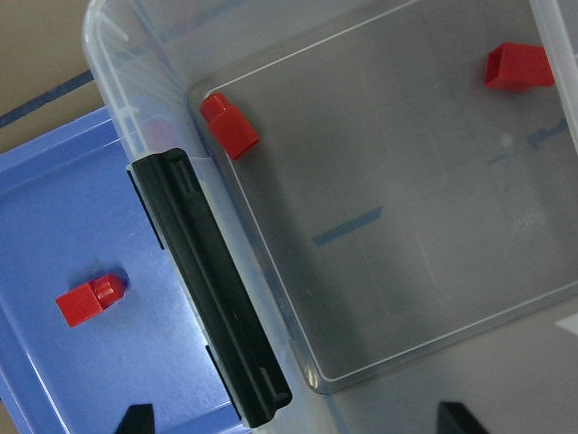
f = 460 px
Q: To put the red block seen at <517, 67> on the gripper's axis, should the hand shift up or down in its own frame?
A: up
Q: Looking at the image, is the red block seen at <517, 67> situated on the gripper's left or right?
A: right
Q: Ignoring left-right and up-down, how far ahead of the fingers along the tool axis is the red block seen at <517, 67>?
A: 26.8 cm
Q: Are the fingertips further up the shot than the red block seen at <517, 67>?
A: no
